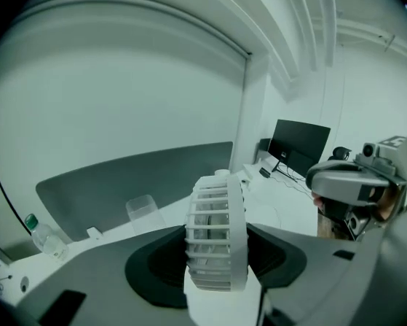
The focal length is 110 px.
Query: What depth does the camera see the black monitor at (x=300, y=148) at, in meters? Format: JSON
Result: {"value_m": 0.632}
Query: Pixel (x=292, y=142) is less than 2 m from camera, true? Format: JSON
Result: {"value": true}
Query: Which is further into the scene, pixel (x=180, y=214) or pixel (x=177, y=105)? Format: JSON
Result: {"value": "pixel (x=177, y=105)"}
